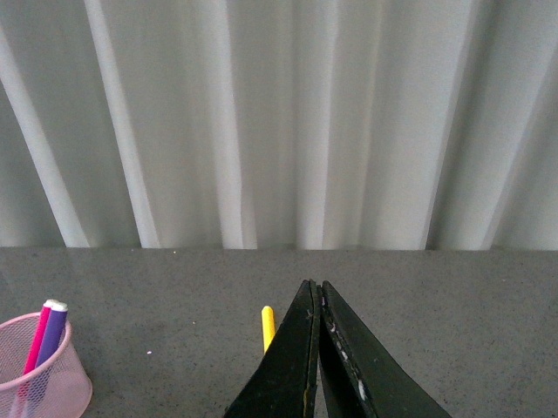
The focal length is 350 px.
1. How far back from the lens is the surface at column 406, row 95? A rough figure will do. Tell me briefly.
About 518 millimeters.
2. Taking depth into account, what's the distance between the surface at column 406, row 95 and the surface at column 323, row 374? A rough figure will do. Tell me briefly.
Just about 518 millimeters.
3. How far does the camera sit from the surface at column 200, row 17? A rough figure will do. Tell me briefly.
Depth: 465 millimeters.
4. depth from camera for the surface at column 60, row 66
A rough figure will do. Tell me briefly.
Looks like 514 millimeters.
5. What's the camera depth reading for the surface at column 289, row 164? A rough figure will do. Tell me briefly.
Roughly 584 millimeters.
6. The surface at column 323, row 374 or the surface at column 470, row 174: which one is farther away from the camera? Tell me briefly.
Probably the surface at column 470, row 174.
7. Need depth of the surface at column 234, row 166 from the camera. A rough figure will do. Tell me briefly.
Around 556 millimeters.
